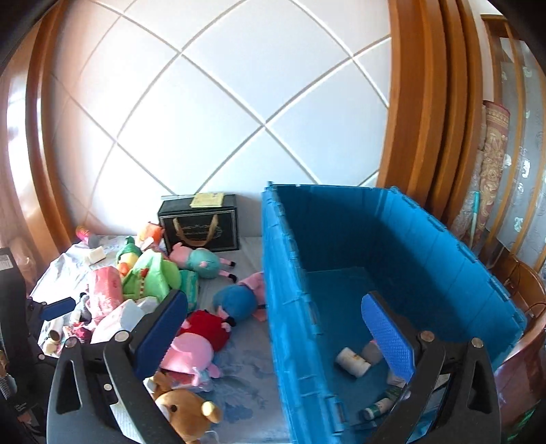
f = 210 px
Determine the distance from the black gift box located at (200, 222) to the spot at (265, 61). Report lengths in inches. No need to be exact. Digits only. 23
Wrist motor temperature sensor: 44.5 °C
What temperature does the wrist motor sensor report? 44.5 °C
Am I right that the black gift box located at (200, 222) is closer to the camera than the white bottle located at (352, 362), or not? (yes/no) No.
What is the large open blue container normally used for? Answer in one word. Storage
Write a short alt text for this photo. A gripper's view of a pile of colourful soft toys beside an open blue bin, with a white diamond-patterned panel behind.
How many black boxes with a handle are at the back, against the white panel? There is one black box with a handle there.
